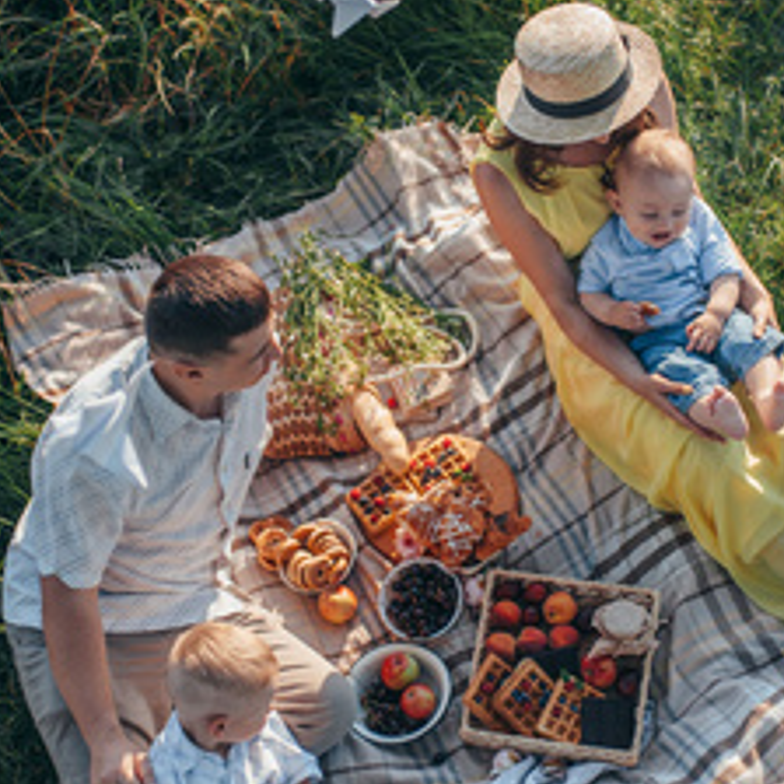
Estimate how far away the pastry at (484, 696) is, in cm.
412.7
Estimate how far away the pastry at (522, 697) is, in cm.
411.3
